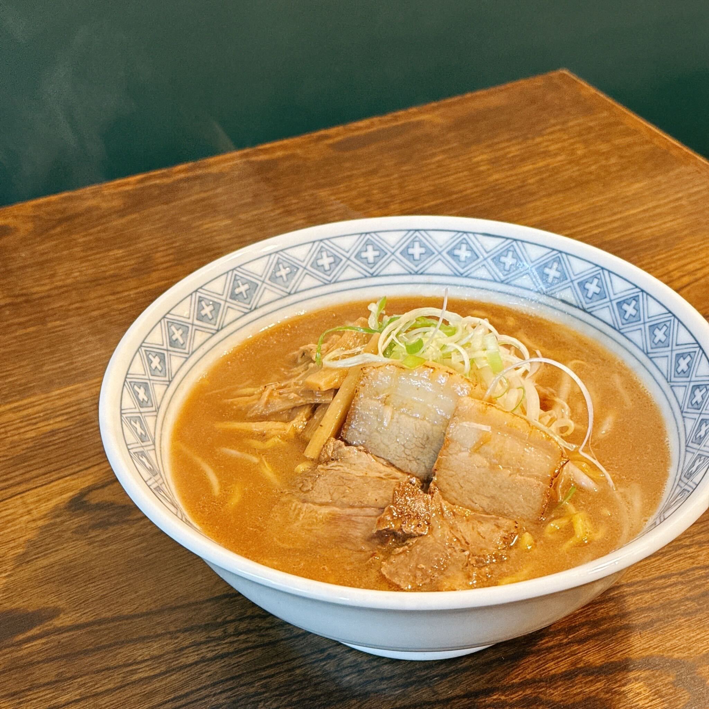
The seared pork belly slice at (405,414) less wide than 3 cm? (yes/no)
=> No
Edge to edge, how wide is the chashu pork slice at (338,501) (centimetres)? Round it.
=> 5 cm
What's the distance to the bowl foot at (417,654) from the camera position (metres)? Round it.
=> 0.38 m
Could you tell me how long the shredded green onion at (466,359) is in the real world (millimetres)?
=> 106 mm
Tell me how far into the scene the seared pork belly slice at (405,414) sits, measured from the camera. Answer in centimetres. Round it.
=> 43 cm
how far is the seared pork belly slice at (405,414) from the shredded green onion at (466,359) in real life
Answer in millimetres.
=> 36 mm
